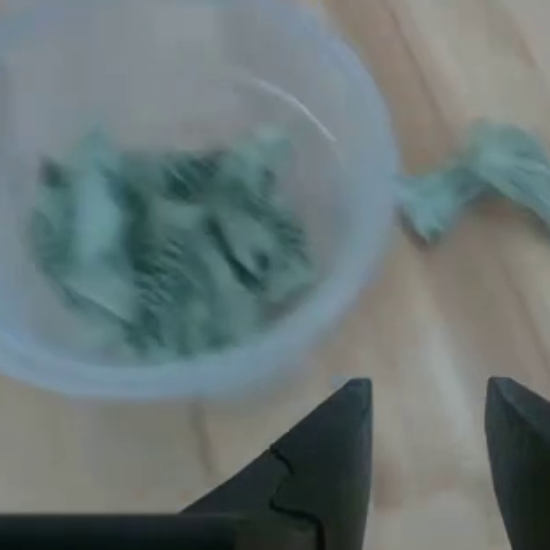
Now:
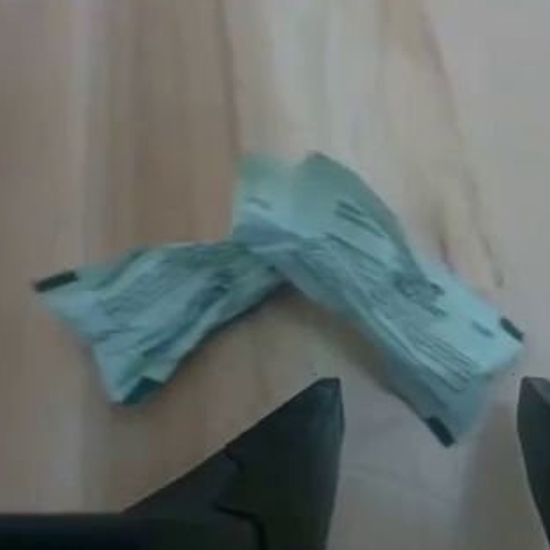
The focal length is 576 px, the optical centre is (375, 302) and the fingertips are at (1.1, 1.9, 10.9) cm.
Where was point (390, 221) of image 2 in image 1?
[542, 154]
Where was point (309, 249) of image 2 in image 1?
[511, 170]
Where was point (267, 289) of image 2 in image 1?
[480, 192]
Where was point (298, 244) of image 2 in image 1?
[503, 171]
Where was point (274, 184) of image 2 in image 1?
[483, 139]
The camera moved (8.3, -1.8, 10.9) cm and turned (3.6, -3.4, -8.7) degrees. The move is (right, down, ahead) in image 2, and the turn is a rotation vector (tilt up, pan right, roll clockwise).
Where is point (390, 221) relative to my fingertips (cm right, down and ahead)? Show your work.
Same point in image 1: (542, 154)
Lens distortion: small
Corrected for the turn = (542, 154) rotated by (-3.6, 3.4, 8.7) degrees = (595, 219)
Disparity in x = 595 - 390 = 205 px
Pixels from centre = 595 - 375 = 220 px
Depth = (focal length * move right - pixels from centre * move ahead) / disparity = (576 * 8.3 - 220 * 10.9) / 205 = (4780.8 - 2398) / 205 = 2382.8 / 205 = 11.6 cm
Right of the camera = (x - centre x) * depth / focal length = (390 - 375) * 11.6 / 576 = 0.3 cm
Down from the camera = (y - centre y) * depth / focal length = (221 - 302) * 11.6 / 576 = -1.6 cm
From the fingertips = (right, down, depth) - fingertips = (0.3, -1.6, 11.6) - (1.1, 1.9, 10.9) = (-0.8, -3.5, 0.7) cm
Between the fingers? no
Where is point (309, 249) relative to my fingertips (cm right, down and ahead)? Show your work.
Same point in image 1: (511, 170)
Lens distortion: small
Corrected for the turn = (511, 170) rotated by (-3.6, 3.4, 8.7) degrees = (562, 230)
Disparity in x = 562 - 309 = 253 px
Pixels from centre = 562 - 375 = 187 px
Depth = (focal length * move right - pixels from centre * move ahead) / disparity = (576 * 8.3 - 187 * 10.9) / 253 = (4780.8 - 2038.3) / 253 = 2742.5 / 253 = 10.8 cm
Right of the camera = (x - centre x) * depth / focal length = (309 - 375) * 10.8 / 576 = -1.2 cm
Down from the camera = (y - centre y) * depth / focal length = (249 - 302) * 10.8 / 576 = -1.0 cm
From the fingertips = (right, down, depth) - fingertips = (-1.2, -1.0, 10.8) - (1.1, 1.9, 10.9) = (-2.3, -2.9, -0.1) cm
Between the fingers? no
